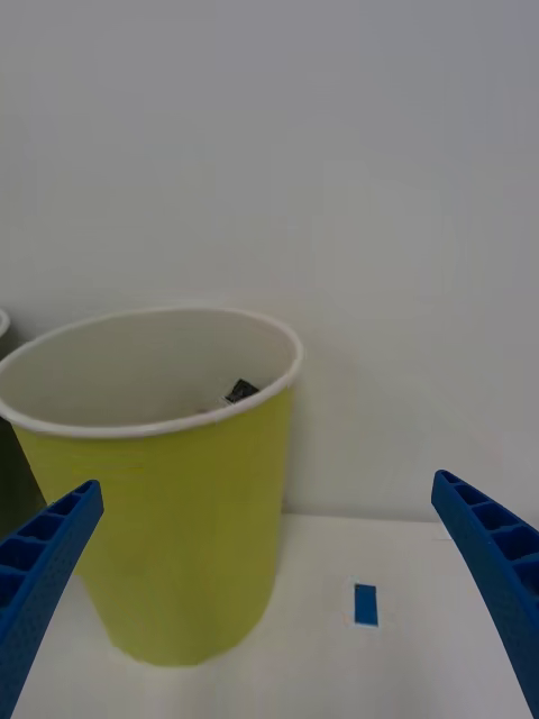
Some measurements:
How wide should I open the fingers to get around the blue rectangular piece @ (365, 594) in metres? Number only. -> 0.018
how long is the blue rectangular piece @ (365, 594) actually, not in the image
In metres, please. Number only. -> 0.034
